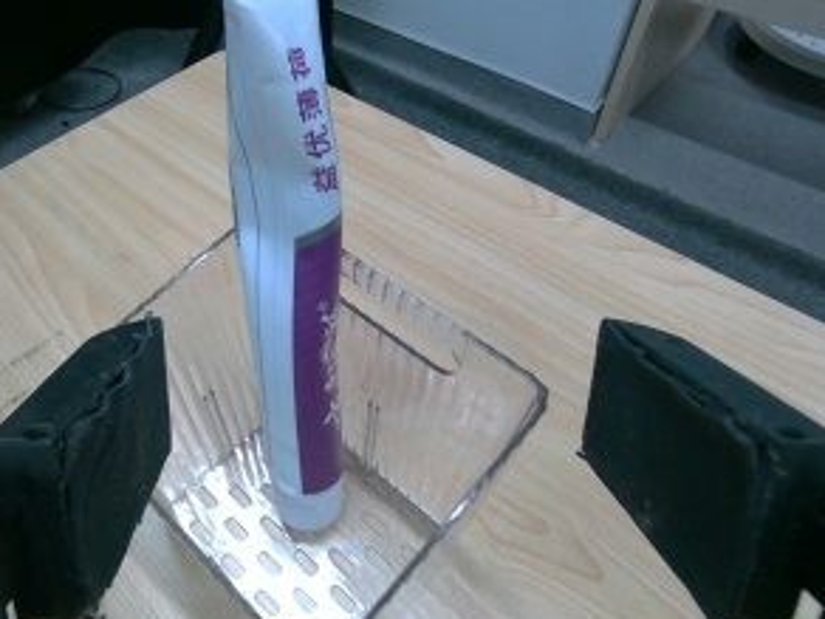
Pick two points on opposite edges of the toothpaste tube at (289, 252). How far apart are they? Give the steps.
Physical size ~ 3.2 cm
Edge pixels: (242, 256), (341, 249)
Apparent size = sqrt((341 - 242)**2 + (256 - 249)**2) = 99 px
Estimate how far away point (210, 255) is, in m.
0.197
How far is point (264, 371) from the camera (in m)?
0.206
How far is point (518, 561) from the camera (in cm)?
24.4
